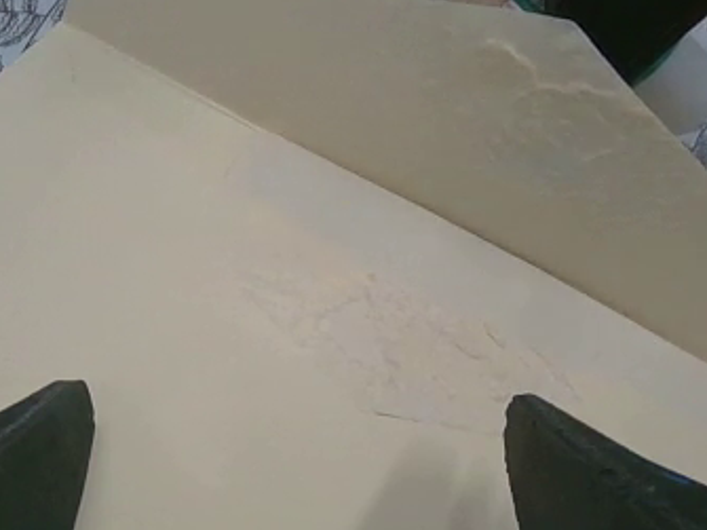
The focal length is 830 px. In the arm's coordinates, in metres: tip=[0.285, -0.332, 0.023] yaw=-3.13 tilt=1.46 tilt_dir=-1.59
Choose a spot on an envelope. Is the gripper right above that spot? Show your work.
Envelope: pixel (313, 222)
Spot straight below the gripper: (271, 443)
Gap right in the image ~ 0.008 m
Gap up in the image ~ 0.054 m
Image right, in the arm's axes = (cos(yaw), sin(yaw)) = (cos(-3.13), sin(-3.13)) = (-1.000, -0.012)
Image up, in the arm's axes = (-sin(yaw), cos(yaw)) = (0.012, -1.000)
Move = gap right * image right + gap up * image up = 0.008 * (-1.000, -0.012) + 0.054 * (0.012, -1.000) = (-0.007, -0.054) m
Target = tip + move = (0.285, -0.332) + (-0.007, -0.054) = (0.278, -0.386) m
Length of the move = sqrt((-0.007)**2 + (-0.054)**2) = 0.054 m
Lined up (within 0.02 m)? 0.054 >= 0.02, so no
